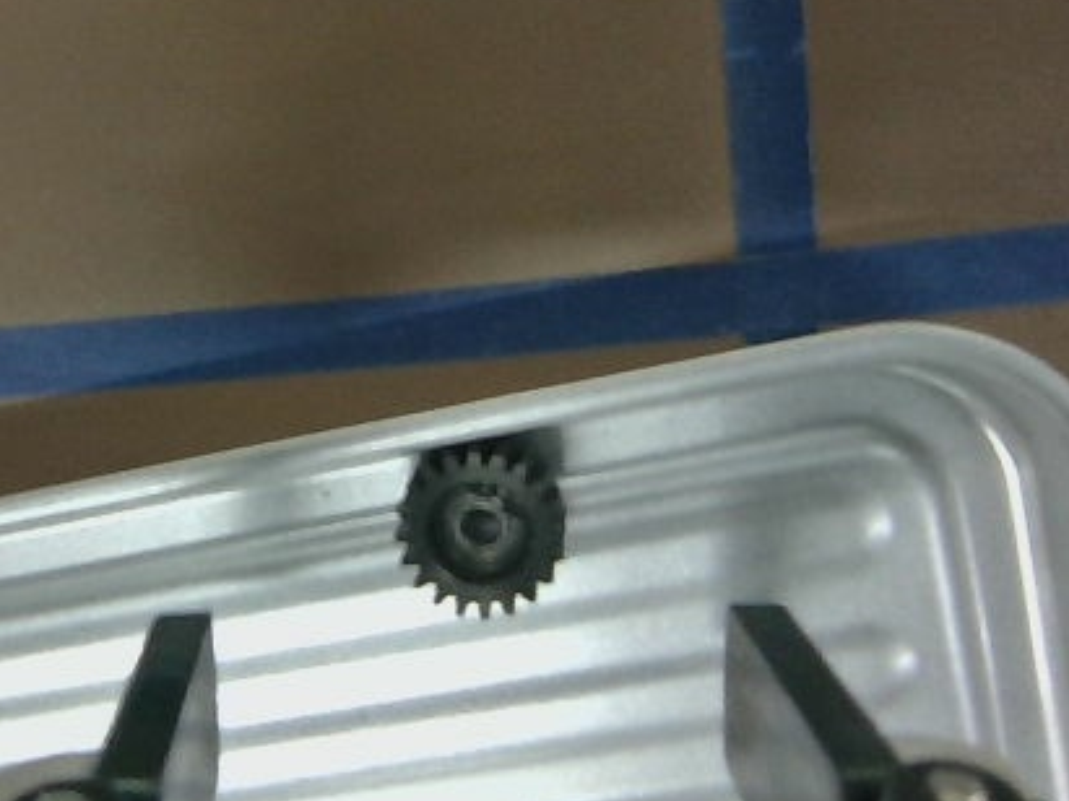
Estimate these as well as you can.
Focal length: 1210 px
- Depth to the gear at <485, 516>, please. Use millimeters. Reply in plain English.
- The distance between the lens and the gear at <485, 516> is 158 millimeters.
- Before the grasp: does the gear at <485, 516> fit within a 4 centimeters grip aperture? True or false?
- True.
